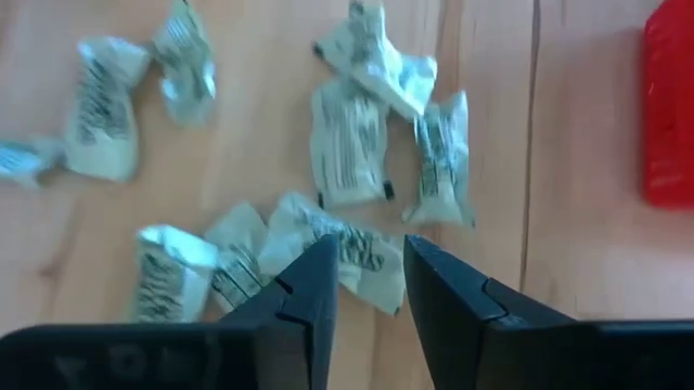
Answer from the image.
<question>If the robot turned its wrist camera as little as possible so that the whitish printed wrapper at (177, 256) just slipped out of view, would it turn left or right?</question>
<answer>right</answer>
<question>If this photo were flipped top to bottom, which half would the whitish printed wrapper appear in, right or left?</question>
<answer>left</answer>
